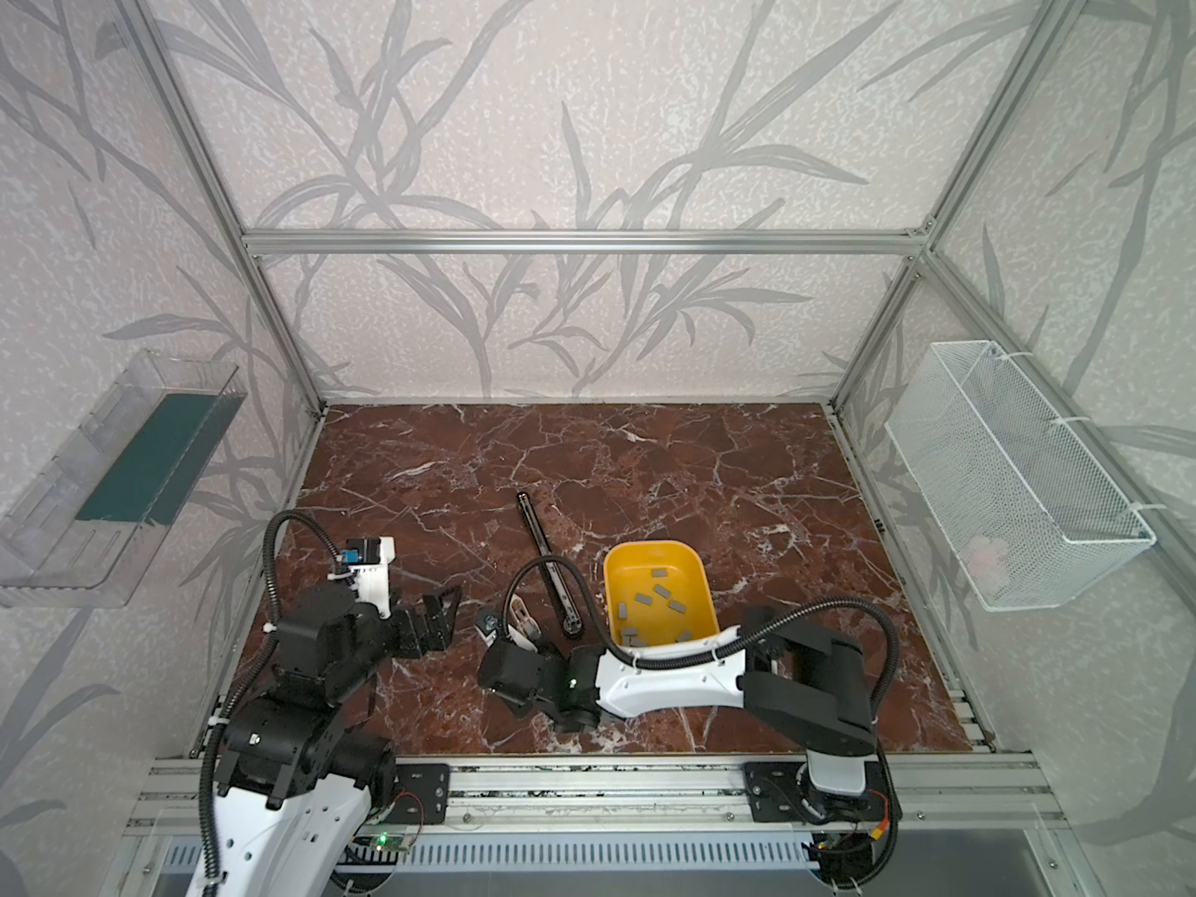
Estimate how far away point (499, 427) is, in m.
1.195
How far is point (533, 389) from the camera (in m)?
1.258
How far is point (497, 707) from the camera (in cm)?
83.7
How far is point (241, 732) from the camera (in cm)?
47.1
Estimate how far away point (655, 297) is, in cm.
108.7
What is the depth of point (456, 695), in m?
0.843
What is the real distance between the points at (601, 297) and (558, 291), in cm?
8.6
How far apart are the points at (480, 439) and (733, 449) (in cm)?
53.7
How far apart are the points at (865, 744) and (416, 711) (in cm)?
61.2
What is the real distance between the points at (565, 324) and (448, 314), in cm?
23.8
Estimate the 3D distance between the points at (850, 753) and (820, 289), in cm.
86.5
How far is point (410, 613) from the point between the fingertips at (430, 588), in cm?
10.7
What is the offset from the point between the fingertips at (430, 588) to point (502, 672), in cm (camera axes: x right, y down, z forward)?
10.3, 7.0, -9.8
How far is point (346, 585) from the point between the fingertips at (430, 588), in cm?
18.2
